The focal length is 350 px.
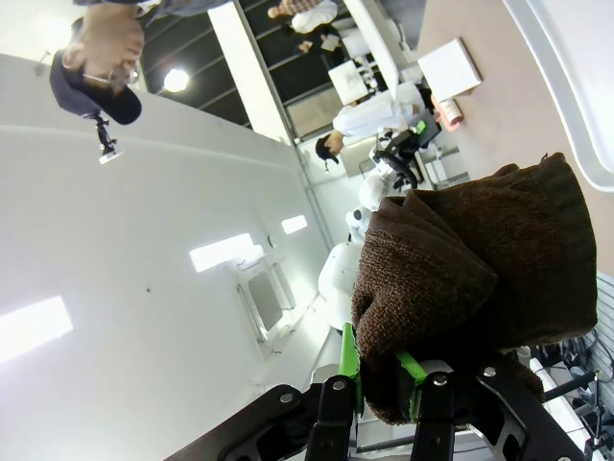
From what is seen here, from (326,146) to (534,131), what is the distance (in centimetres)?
240.9

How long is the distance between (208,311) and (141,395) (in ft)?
3.098

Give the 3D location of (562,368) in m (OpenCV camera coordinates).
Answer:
(0.800, 0.390, 0.811)

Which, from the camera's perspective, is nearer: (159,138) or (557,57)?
(557,57)

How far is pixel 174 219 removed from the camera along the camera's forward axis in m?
2.577

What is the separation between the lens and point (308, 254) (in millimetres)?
5194

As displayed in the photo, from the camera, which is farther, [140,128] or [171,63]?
[171,63]

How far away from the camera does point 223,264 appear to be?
2993 mm

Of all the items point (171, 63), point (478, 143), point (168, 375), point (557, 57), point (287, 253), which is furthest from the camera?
point (171, 63)

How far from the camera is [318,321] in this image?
14.786 ft

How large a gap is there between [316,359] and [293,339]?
0.528 meters

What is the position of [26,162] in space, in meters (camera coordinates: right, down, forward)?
(-1.478, -0.420, 1.428)

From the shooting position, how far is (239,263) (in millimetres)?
3208

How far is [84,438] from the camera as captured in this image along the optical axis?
1226 mm

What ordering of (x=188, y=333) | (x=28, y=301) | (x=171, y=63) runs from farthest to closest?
(x=171, y=63), (x=188, y=333), (x=28, y=301)

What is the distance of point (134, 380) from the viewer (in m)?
1.674

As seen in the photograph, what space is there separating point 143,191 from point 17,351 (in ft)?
4.894

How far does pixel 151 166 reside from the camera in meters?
2.506

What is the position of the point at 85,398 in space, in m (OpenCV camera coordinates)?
(-1.040, 0.754, 1.341)

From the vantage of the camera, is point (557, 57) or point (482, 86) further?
point (482, 86)

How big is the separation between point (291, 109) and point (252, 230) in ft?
13.104

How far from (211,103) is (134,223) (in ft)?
17.383

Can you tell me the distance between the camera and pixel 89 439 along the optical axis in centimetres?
124.4
